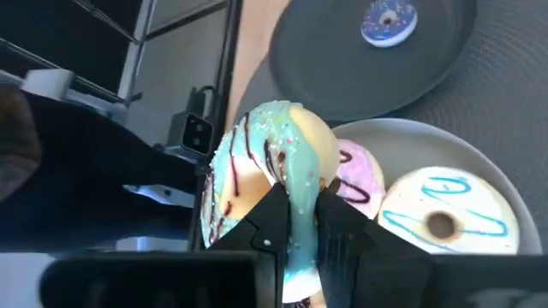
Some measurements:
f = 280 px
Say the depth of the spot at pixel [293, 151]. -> 9.4 centimetres
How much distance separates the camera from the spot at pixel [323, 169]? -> 9.9 centimetres
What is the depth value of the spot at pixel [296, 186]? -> 9.0 centimetres
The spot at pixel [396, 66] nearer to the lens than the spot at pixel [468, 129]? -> no
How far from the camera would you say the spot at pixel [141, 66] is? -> 201.3 centimetres
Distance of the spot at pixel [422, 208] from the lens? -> 19.0 centimetres
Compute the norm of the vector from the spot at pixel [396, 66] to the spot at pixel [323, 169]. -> 20.5 centimetres
